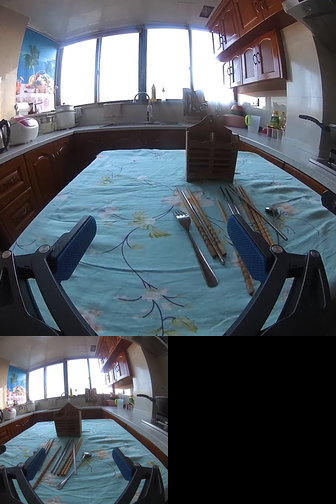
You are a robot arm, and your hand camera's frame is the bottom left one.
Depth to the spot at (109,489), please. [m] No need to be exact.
approx. 0.12 m
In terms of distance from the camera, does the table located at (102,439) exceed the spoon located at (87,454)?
yes
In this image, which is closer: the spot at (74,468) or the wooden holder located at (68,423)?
the spot at (74,468)
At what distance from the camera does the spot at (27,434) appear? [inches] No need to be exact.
approx. 18 in
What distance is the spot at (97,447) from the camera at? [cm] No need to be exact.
approx. 31 cm
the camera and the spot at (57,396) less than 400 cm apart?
yes
